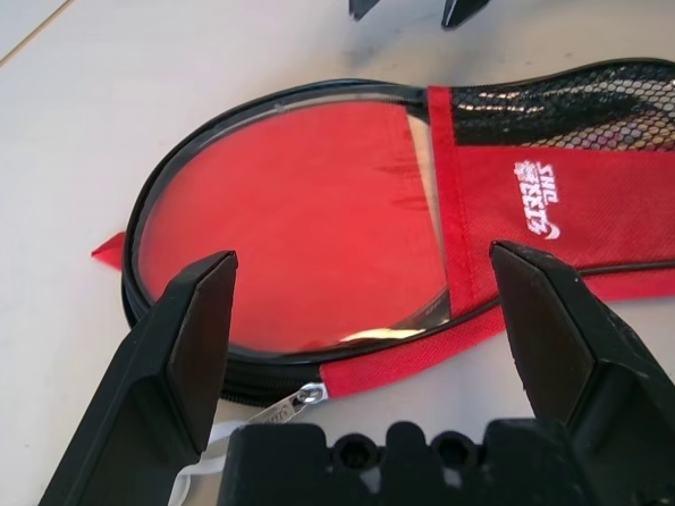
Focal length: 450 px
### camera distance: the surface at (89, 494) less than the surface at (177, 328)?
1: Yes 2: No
1

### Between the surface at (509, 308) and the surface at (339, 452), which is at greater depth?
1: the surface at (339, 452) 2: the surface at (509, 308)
2

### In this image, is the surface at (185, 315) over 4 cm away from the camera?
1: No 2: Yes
2

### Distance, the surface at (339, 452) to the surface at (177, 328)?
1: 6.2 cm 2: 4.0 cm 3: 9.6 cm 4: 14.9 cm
2

